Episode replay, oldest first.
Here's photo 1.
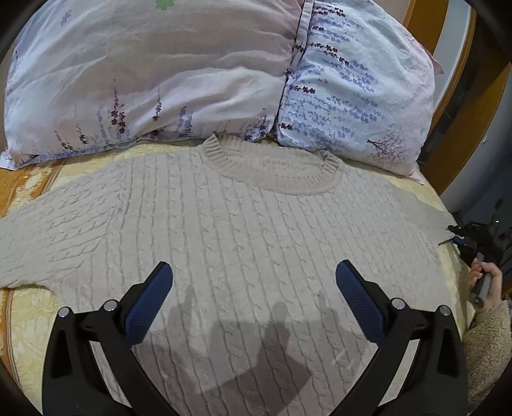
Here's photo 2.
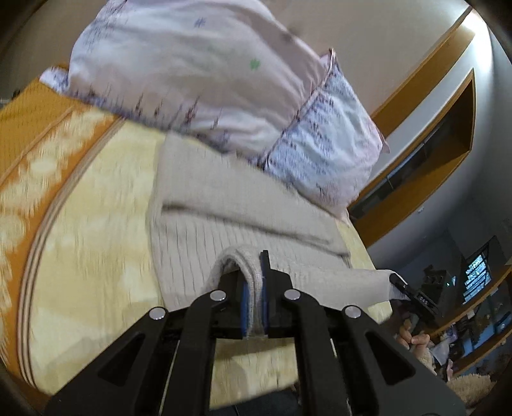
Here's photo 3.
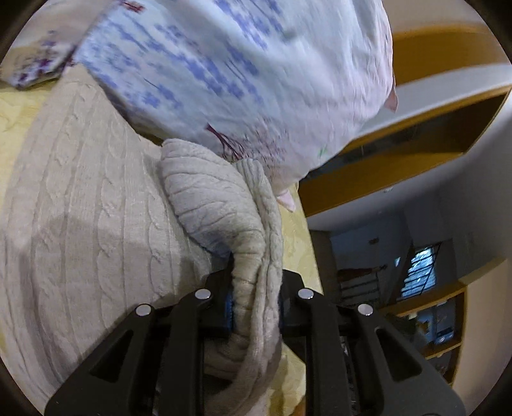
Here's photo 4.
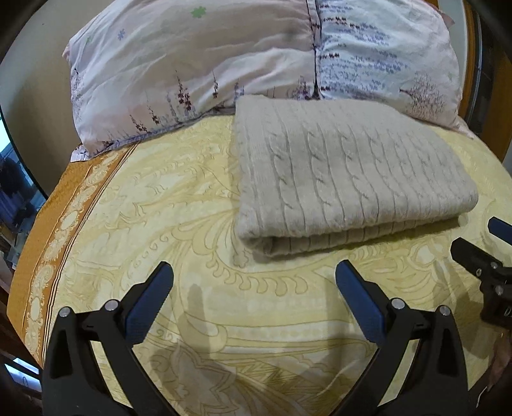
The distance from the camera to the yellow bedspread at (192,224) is 16 cm.
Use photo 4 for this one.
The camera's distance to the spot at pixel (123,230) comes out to 17 cm.
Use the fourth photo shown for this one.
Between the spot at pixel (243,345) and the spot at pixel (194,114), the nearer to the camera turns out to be the spot at pixel (243,345).
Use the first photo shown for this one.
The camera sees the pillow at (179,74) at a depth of 18 cm.
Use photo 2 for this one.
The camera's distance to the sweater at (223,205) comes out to 30 cm.
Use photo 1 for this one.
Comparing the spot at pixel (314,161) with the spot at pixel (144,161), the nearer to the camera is the spot at pixel (144,161).
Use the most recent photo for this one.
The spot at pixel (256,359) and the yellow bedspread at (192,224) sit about 12 cm from each other.
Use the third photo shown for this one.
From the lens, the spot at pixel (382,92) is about 23 cm away.
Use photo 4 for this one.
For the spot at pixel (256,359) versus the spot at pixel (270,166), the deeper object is the spot at pixel (270,166).
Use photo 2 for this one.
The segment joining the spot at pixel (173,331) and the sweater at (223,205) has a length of 24 cm.
